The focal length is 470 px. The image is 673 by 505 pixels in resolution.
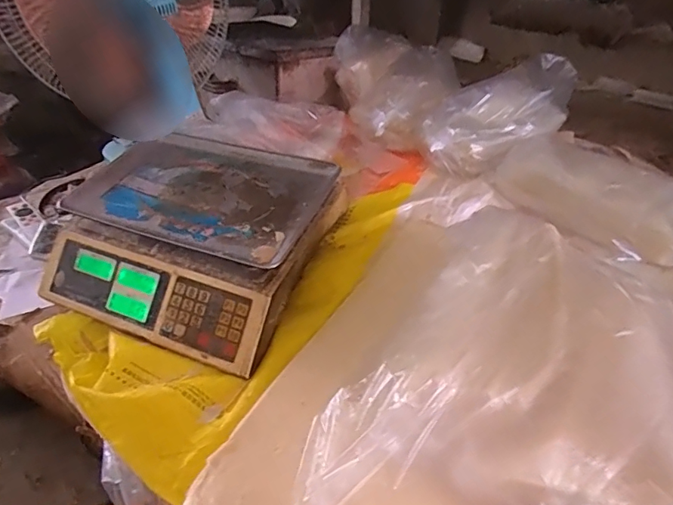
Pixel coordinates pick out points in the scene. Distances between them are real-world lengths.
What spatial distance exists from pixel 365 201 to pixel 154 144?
13.79 inches

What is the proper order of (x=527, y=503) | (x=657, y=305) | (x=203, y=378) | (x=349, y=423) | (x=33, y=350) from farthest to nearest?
(x=33, y=350) → (x=203, y=378) → (x=657, y=305) → (x=349, y=423) → (x=527, y=503)

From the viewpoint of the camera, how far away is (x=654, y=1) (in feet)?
3.548

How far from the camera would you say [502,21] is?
1322mm

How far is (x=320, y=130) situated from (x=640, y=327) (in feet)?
2.066

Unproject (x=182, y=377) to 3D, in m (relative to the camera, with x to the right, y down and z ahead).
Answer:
(-0.182, 0.147, 0.545)

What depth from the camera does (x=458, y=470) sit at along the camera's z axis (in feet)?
1.178

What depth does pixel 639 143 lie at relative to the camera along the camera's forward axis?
101.7cm

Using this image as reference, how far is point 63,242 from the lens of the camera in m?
0.634

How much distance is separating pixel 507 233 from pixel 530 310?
0.106 m

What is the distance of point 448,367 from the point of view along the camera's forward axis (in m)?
0.391

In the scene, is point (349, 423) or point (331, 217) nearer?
point (349, 423)

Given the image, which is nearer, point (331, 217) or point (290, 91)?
point (331, 217)

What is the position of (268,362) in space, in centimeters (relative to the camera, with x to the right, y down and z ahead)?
(-7.9, 12.7, 54.2)

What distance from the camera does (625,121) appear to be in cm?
109.2

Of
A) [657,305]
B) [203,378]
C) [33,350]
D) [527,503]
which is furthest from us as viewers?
[33,350]

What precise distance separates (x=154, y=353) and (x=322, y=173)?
33.1 centimetres

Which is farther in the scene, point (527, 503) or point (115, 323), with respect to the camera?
point (115, 323)

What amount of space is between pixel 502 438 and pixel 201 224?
42.3 centimetres

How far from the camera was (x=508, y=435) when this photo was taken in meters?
0.361

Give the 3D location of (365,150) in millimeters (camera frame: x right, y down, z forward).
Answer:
(54, -192, 901)

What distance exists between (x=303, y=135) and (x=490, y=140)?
0.332 metres

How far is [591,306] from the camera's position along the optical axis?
44.3 cm
